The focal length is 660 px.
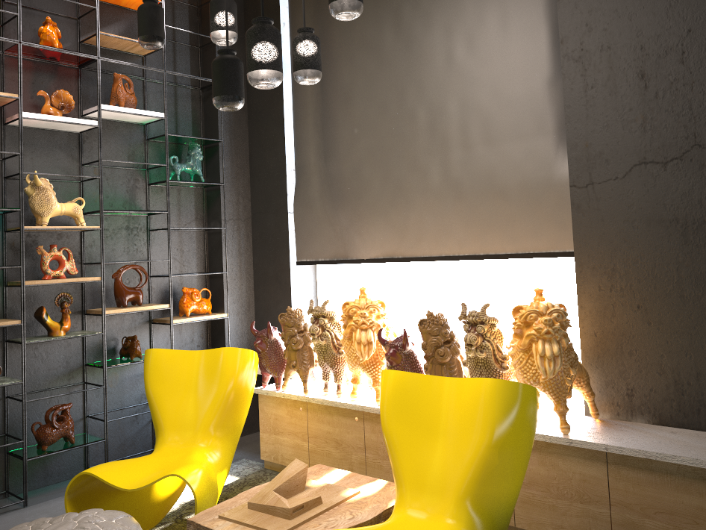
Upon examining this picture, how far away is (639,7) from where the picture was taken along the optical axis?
303 cm

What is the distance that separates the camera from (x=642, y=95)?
3.05 meters

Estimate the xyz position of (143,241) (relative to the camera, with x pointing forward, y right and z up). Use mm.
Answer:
(4808, -1524, 173)

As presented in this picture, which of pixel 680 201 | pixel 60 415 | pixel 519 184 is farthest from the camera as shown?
pixel 60 415

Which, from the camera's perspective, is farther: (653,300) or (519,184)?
(519,184)

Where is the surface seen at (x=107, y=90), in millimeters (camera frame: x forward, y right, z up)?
(4599, -1741, 1235)

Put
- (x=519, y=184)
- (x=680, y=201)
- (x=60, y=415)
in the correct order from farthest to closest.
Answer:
(x=60, y=415), (x=519, y=184), (x=680, y=201)

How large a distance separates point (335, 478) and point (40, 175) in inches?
107

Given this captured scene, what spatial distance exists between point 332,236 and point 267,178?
32.8 inches

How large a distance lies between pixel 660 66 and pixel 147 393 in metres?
3.12

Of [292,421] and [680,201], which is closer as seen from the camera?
[680,201]

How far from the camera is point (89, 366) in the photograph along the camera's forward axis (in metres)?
4.50

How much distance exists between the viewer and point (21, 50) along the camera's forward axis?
3.90 metres

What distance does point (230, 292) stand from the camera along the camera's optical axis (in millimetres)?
5159

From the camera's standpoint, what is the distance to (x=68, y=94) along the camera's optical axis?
4.24m

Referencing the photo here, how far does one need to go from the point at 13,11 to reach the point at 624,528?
14.6 ft

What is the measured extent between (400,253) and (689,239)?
183 cm

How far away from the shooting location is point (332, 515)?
281 centimetres

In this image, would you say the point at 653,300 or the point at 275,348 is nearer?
the point at 653,300

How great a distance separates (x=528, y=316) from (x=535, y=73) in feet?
4.86

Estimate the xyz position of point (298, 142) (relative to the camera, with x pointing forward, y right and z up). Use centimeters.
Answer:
(494, -42, 93)

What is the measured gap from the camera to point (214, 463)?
11.6 feet

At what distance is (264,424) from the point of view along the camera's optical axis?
14.3 ft
